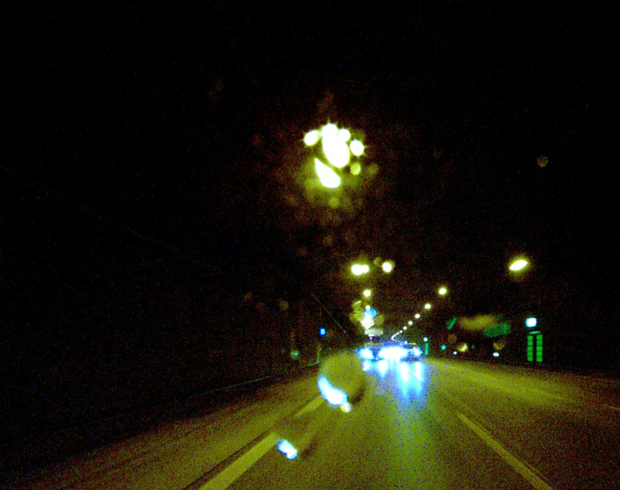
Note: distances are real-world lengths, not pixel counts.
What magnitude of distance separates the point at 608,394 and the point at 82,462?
13.3 m

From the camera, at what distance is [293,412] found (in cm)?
1146

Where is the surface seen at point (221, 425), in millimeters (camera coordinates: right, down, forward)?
(-2011, 3969, 9996)

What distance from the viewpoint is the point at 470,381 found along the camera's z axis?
60.2ft

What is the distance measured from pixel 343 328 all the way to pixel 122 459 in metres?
68.3

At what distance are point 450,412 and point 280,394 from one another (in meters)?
7.69

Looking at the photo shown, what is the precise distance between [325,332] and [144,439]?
34450 millimetres

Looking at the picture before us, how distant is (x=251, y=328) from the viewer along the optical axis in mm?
19854

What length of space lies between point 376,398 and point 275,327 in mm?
11426

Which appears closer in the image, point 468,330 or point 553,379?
point 553,379

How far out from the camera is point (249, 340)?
19.5 meters

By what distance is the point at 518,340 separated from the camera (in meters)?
31.8

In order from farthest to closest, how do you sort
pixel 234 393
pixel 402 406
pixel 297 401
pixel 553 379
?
pixel 553 379, pixel 234 393, pixel 297 401, pixel 402 406

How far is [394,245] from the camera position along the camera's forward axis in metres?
15.4

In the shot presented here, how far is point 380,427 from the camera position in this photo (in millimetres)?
8640

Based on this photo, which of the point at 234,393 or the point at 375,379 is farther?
the point at 375,379

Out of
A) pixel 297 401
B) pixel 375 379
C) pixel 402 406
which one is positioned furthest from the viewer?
pixel 375 379

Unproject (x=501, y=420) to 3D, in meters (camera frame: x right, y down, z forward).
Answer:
(4.01, 3.60, 8.63)

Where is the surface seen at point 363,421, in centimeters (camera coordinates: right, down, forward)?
(112, 380, 947)

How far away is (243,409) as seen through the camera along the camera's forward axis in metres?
12.5

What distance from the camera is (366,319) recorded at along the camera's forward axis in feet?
229

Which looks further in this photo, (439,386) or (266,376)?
(266,376)

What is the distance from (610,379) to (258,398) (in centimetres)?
1412
